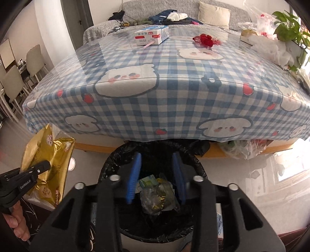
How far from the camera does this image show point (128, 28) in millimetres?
929

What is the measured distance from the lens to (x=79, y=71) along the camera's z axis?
8.73 inches

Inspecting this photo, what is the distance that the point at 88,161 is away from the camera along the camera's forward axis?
1.923ft

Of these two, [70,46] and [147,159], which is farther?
[70,46]

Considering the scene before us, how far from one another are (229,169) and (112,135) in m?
0.557

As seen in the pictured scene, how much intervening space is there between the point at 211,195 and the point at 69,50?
134.34 inches

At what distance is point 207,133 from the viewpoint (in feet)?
0.810

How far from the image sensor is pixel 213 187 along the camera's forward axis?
0.064 m

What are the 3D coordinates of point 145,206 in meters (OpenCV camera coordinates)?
(-0.047, 0.296, 0.365)

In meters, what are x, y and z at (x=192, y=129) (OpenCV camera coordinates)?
(0.071, 0.006, 0.237)

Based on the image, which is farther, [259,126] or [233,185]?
[259,126]

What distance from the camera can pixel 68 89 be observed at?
17.7 cm

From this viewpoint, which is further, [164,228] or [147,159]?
[147,159]

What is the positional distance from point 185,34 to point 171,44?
0.568ft

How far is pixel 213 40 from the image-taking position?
0.743 ft

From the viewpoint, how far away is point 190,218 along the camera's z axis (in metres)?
0.210

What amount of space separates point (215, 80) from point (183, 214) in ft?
1.074
